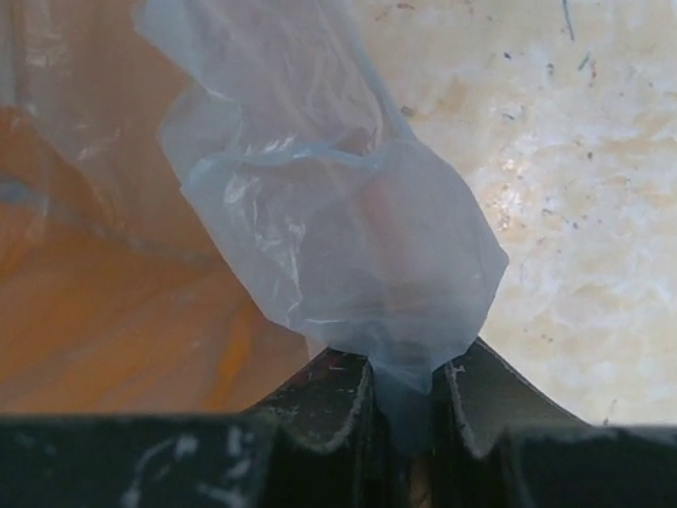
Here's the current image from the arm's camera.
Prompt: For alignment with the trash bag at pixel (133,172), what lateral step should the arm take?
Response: The sideways correction needed to align the end effector with the trash bag at pixel (133,172) is 5.0 in left.

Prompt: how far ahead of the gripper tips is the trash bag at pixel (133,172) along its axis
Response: To be level with the trash bag at pixel (133,172), the gripper must still advance 4.3 in.

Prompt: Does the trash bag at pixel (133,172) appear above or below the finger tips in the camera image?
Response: The trash bag at pixel (133,172) appears above the finger tips in the camera image.

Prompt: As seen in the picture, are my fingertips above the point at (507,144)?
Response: No.

